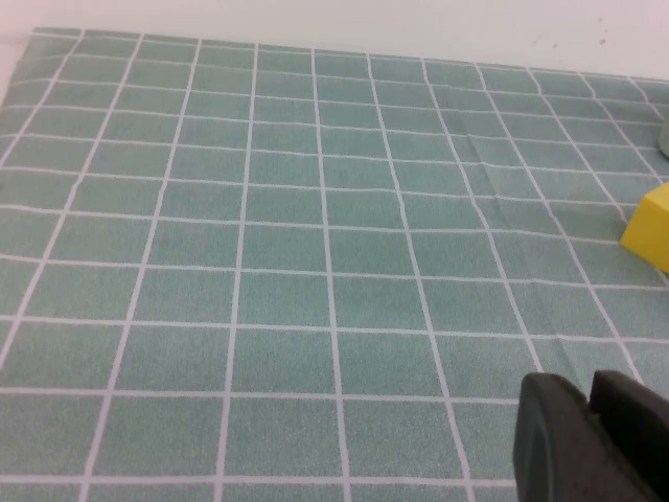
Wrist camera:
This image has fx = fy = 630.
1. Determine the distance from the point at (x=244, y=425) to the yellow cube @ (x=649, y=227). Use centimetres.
26.3 cm
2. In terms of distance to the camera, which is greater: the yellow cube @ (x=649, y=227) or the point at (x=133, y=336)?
the yellow cube @ (x=649, y=227)
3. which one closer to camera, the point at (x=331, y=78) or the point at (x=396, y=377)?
the point at (x=396, y=377)
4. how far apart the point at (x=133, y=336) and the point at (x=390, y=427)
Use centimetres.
12.4 cm
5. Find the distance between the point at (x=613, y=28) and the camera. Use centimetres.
58.6 cm
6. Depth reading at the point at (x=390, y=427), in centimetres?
27.1 cm
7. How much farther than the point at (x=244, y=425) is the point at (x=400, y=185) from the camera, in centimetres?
15.6 cm
